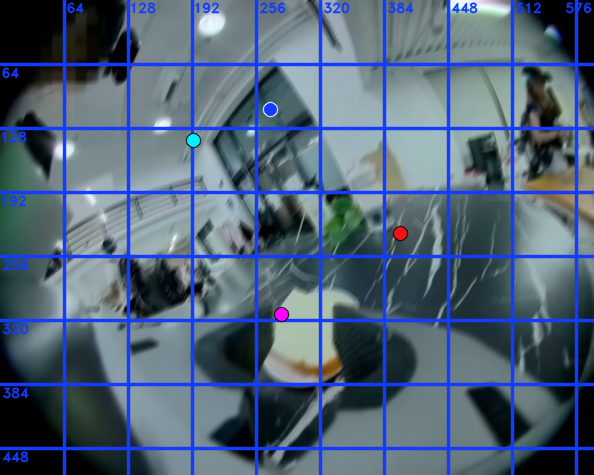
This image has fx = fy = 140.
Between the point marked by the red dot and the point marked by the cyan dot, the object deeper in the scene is the point marked by the cyan dot.
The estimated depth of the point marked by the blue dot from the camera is 114 in.
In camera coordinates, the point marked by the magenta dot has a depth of 9 in.
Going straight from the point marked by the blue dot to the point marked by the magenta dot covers 175 in.
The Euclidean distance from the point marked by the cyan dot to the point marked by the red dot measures 223 in.
